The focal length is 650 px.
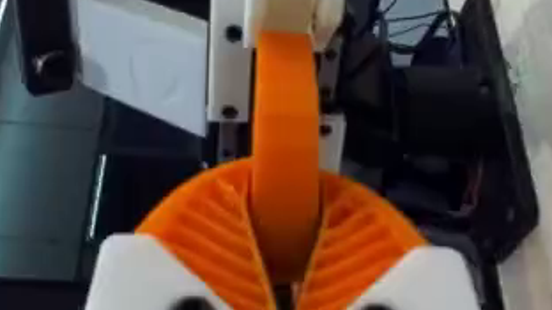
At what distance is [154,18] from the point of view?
0.323 meters

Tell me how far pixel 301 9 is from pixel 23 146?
10.125ft

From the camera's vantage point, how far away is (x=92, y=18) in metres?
0.340

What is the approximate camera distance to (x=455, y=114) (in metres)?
0.428

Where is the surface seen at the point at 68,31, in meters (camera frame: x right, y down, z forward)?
(-0.113, -0.068, 0.350)

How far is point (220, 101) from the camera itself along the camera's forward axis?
29.7 centimetres

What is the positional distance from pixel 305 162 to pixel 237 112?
153mm

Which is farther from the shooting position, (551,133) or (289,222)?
(551,133)

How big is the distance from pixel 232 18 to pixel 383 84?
0.148m

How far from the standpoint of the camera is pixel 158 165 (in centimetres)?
319.5

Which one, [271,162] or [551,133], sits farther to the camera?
[551,133]

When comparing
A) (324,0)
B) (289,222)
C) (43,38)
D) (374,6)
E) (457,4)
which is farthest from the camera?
(374,6)

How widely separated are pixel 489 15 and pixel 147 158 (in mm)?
2844

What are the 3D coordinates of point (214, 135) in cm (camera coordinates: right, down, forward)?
(-3.1, -1.0, 32.4)

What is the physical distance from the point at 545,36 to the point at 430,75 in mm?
79

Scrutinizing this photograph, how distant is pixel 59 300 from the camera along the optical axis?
1828 millimetres

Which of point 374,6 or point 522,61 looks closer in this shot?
point 522,61

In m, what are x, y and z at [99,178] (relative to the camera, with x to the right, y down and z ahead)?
(-0.836, 0.108, 3.067)

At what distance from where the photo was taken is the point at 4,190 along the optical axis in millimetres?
2948

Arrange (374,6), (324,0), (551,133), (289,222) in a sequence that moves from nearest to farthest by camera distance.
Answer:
(289,222), (324,0), (551,133), (374,6)

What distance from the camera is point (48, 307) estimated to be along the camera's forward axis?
1.807m

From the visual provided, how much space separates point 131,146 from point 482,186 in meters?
2.893

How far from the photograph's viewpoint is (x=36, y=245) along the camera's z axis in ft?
9.391
